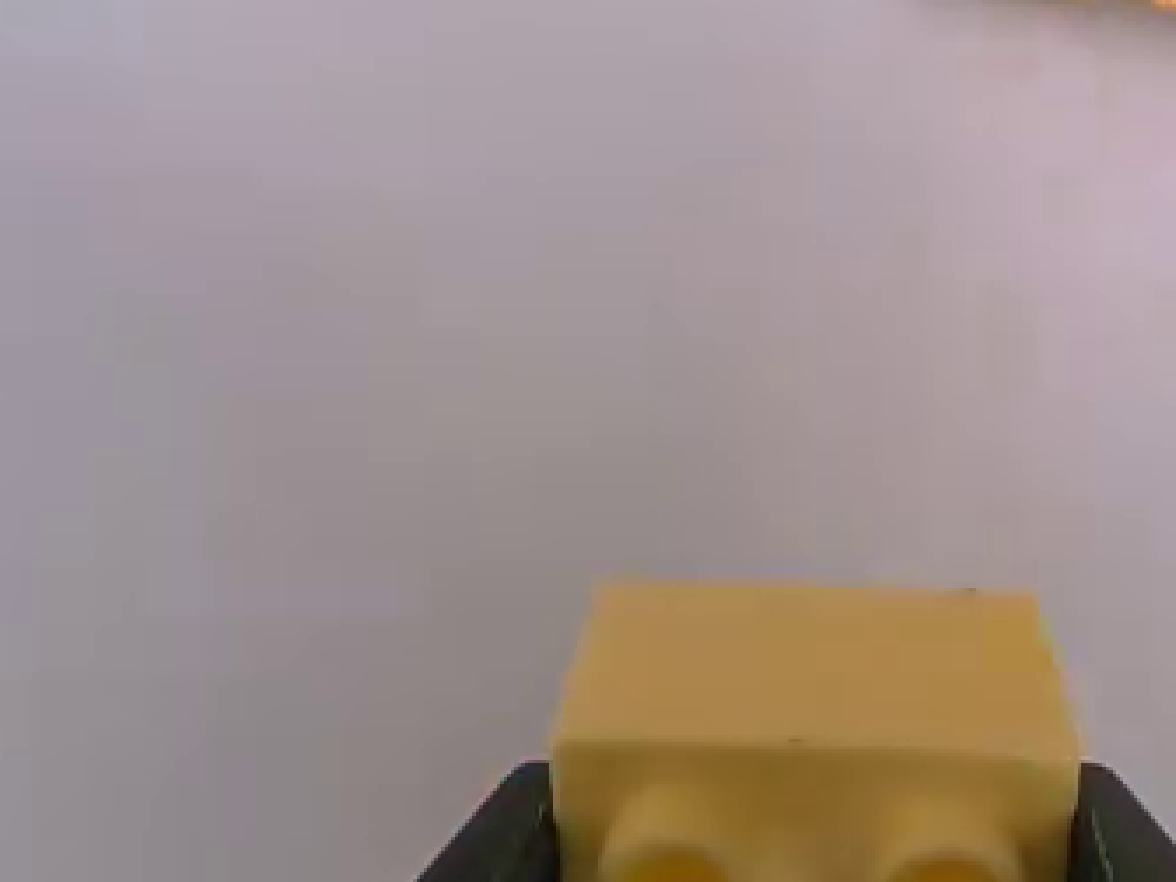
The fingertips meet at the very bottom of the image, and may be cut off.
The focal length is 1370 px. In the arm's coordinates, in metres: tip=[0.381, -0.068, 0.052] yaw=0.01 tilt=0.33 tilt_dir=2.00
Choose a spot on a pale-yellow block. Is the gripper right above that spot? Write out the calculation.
Pale-yellow block: at (817, 673)
Going straight down, the gripper lands at: (796, 845)
Gap right in the image ≈ 0.001 m
Gap up in the image ≈ 0.014 m
Image right, in the arm's axes = (cos(yaw), sin(yaw)) = (cos(0.01), sin(0.01)) = (1.000, 0.010)
Image up, in the arm's axes = (-sin(yaw), cos(yaw)) = (-0.010, 1.000)
Move = gap right · image right + gap up · image up = 0.001 · (1.000, 0.010) + 0.014 · (-0.010, 1.000) = (0.001, 0.014) m
Goal = tip + move = (0.381, -0.068) + (0.001, 0.014) = (0.382, -0.054) m
Distance to move = √(0.001² + 0.014²) = 0.014 m
Lined up (within 0.02 m)? 0.014 < 0.02, so yes
